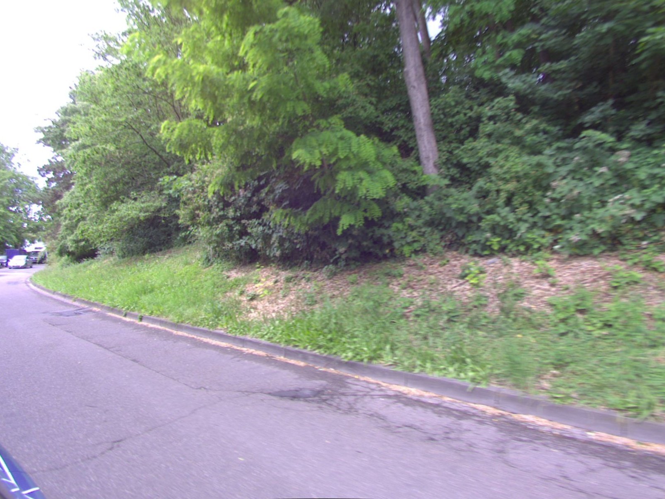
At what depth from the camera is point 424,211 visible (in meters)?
8.05

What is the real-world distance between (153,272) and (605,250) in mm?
13589

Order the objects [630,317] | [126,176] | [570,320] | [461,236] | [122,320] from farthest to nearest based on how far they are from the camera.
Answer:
[126,176]
[122,320]
[461,236]
[570,320]
[630,317]

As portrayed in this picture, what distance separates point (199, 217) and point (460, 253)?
22.1 feet

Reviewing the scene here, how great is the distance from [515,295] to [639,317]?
141cm

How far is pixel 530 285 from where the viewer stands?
574cm

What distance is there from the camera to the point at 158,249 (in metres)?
20.1

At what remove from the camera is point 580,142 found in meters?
7.13

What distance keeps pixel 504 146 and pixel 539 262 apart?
1.99m

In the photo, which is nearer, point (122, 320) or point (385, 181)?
point (385, 181)

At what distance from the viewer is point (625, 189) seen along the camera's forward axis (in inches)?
233

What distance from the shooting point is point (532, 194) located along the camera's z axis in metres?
6.68

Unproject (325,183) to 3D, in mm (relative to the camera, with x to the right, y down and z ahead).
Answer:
(-139, -1277, 8272)

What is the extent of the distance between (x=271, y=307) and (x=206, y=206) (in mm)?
4154

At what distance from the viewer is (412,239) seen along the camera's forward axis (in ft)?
25.0

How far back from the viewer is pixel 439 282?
262 inches

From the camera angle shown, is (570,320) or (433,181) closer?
(570,320)

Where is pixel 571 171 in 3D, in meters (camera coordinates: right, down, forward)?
(3.61, -1.15, 6.33)

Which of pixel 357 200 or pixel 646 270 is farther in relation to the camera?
pixel 357 200

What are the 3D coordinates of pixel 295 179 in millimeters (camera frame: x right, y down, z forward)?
(-844, -1550, 9418)

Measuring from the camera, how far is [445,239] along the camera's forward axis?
7.58 metres

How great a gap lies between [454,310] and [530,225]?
201 cm

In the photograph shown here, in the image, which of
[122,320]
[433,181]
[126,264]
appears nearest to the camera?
[433,181]
